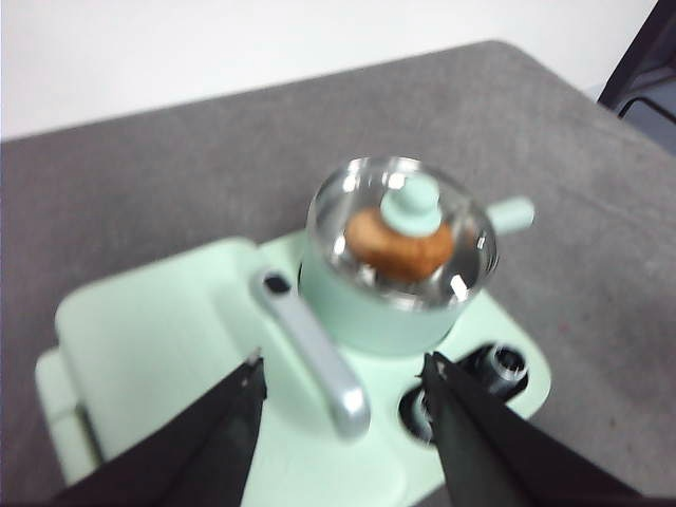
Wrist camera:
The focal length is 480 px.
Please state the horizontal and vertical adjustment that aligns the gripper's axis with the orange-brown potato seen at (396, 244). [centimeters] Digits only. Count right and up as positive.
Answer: 4, -6
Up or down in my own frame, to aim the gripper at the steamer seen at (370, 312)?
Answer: down
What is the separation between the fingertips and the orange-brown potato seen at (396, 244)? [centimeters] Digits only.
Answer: 27
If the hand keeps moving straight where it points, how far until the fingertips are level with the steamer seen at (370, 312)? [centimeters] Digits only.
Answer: 22
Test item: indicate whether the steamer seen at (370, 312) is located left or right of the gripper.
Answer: right
